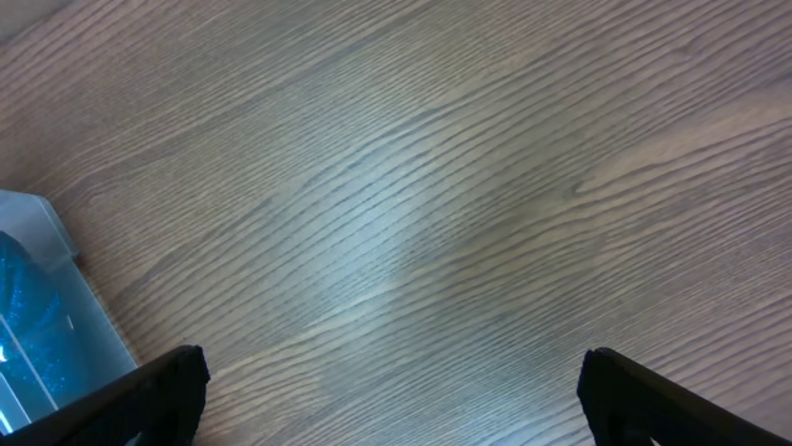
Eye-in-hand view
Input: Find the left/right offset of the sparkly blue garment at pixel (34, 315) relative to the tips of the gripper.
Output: The TCP must translate sideways to align with the sparkly blue garment at pixel (34, 315), by 0.287 m left.
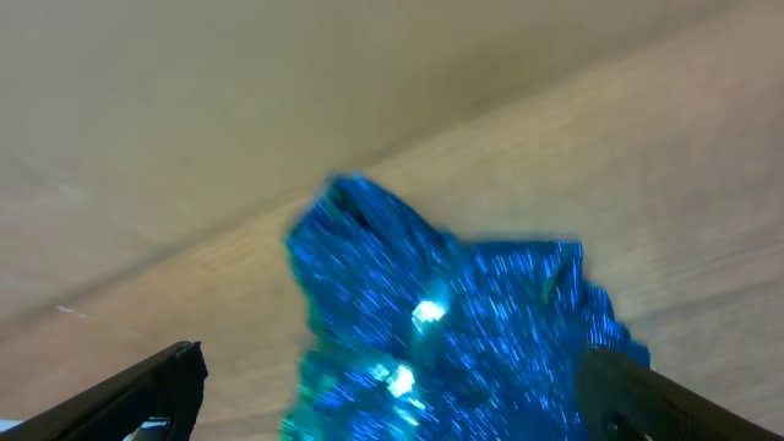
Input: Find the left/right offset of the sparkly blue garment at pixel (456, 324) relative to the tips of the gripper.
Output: The TCP must translate sideways to align with the sparkly blue garment at pixel (456, 324), by 0.030 m right.
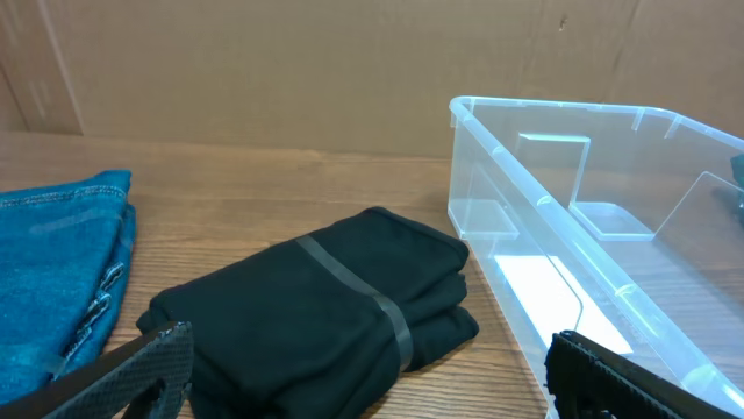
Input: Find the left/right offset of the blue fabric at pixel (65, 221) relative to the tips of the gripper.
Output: The TCP must translate sideways to align with the blue fabric at pixel (65, 221), by 0.268 m left.
